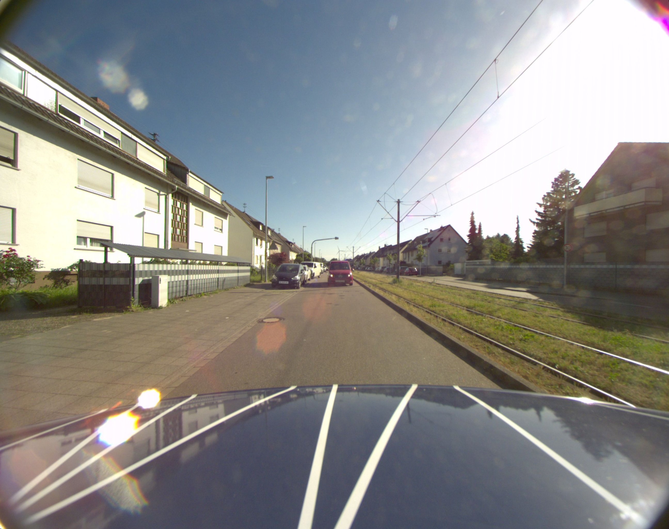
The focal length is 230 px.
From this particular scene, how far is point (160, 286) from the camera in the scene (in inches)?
287

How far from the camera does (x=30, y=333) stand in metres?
4.87

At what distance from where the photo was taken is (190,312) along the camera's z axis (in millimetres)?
7703

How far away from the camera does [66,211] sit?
10162mm

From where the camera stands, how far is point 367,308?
9.22m

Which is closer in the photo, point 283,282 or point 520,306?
point 520,306

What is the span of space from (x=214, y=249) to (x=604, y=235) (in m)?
35.7

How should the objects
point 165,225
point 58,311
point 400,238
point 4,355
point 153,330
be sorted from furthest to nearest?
point 400,238 > point 165,225 > point 58,311 > point 153,330 > point 4,355

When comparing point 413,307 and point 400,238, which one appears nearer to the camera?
point 413,307

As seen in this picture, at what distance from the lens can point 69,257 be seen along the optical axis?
33.7 feet

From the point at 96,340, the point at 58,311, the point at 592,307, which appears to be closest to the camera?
the point at 96,340

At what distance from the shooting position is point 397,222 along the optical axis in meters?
20.1

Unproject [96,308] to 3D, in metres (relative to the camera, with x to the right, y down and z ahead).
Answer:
(-6.59, 1.14, 6.46)

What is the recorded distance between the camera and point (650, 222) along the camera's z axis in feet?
58.1

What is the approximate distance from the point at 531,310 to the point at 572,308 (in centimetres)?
311

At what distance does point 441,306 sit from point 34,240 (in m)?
16.0

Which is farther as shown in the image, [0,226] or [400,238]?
[400,238]

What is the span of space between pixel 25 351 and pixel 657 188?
32603mm

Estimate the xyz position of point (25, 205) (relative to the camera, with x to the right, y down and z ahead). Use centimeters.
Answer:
(-1160, -230, 877)

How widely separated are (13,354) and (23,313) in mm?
4115

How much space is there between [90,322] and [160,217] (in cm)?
1202

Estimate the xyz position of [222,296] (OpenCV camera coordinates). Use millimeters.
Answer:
(-5298, 1385, 10968)

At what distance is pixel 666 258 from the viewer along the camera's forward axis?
16787mm
